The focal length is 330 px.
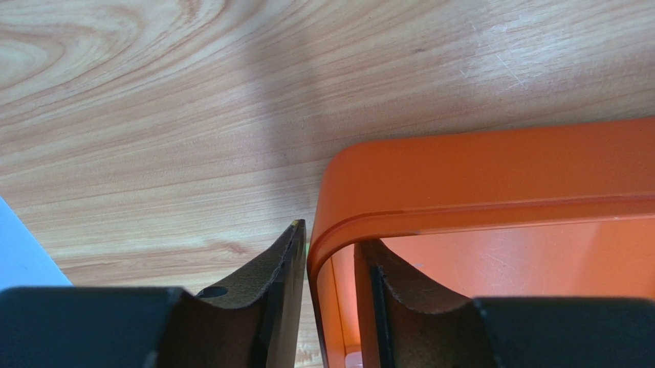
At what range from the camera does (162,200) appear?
6.54 inches

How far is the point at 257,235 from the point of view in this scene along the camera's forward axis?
172 millimetres

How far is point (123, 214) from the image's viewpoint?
0.172 meters

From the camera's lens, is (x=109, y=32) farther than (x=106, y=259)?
No

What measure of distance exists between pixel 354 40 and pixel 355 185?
5.5cm

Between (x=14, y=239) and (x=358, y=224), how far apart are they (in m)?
0.241

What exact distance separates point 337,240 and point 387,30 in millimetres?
79

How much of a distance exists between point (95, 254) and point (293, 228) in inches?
5.40

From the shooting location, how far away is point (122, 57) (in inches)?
5.25

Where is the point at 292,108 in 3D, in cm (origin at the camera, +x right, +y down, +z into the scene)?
(-1.7, -3.3, 13.8)

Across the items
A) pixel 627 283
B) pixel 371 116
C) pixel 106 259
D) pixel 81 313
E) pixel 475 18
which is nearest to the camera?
pixel 81 313

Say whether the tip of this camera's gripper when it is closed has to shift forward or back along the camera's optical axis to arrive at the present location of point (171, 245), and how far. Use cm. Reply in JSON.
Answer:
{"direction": "forward", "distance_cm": 3.1}

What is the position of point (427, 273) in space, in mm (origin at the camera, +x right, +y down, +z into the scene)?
(49, 44, 170)

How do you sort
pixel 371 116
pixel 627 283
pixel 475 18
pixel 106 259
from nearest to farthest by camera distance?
1. pixel 475 18
2. pixel 371 116
3. pixel 627 283
4. pixel 106 259

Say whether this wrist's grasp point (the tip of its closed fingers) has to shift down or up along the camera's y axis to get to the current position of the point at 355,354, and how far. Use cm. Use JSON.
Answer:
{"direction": "down", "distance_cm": 7.9}

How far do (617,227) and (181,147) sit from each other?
203 millimetres

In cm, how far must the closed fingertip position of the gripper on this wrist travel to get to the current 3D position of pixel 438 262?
6.0

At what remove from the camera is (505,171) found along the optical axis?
111mm

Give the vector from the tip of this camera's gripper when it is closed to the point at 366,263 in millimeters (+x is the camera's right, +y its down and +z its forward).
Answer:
(10, 3, -55)

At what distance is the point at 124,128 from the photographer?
0.149 meters

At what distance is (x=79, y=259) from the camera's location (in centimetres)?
19.1

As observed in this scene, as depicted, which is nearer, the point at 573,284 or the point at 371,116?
the point at 371,116

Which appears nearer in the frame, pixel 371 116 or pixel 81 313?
pixel 81 313

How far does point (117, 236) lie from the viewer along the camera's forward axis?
0.592 ft

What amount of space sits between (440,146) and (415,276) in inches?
2.48

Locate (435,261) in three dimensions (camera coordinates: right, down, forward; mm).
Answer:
(52, 37, 166)

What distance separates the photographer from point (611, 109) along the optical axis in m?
0.128
